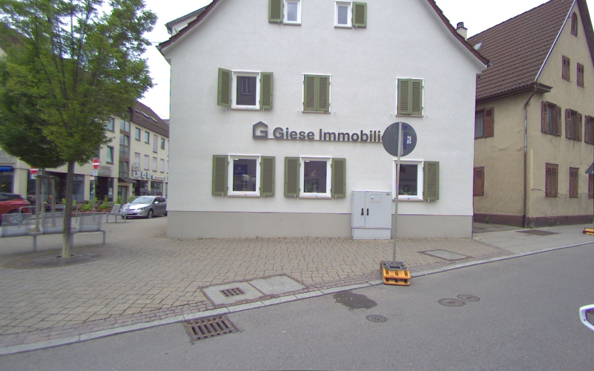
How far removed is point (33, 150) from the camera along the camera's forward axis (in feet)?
35.1

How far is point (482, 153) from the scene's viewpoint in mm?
14810

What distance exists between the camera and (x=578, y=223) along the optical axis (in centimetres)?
1416

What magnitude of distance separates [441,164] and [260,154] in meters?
5.73

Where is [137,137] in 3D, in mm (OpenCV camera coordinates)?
(-19316, -5750, 36439)

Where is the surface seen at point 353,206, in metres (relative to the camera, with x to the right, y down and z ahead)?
(1.61, 0.55, 9.09)

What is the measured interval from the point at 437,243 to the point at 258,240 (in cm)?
497

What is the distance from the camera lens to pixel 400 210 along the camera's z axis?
31.5 feet

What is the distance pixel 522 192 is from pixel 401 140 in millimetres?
11227

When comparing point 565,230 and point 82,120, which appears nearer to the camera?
point 82,120

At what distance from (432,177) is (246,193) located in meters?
5.83

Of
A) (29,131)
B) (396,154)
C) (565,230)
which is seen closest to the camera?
(396,154)

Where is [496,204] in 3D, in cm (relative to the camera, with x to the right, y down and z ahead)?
(917, 73, 1417)

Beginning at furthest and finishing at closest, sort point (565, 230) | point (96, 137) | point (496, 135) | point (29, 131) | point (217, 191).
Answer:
point (496, 135) > point (565, 230) > point (29, 131) > point (217, 191) > point (96, 137)

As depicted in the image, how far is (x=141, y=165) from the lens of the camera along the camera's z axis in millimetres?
37334

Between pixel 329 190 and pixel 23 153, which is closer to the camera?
pixel 329 190

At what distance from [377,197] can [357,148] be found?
5.28 feet

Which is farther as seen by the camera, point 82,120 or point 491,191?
point 491,191

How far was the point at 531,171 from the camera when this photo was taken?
13335 millimetres

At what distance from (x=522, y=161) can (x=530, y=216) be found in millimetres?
2303

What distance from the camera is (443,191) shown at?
9721mm

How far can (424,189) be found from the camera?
9536 mm

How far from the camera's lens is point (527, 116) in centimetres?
1323
